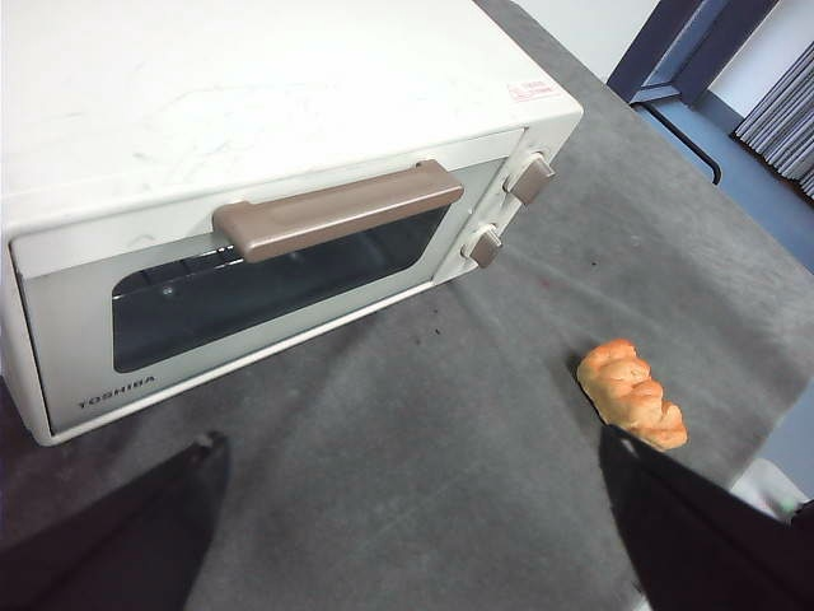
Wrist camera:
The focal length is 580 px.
Relative to the jaws, the side-to-side position of the bread is 17.5 cm right.
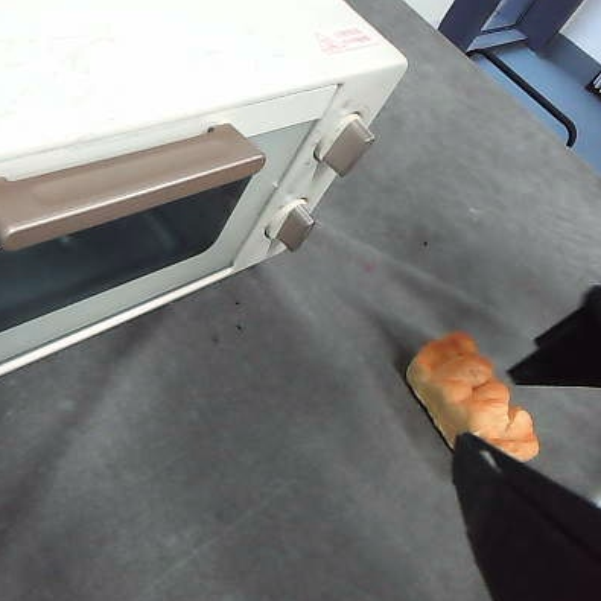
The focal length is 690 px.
Relative to the jaws, the side-to-side position of the handle is 6.0 cm left.
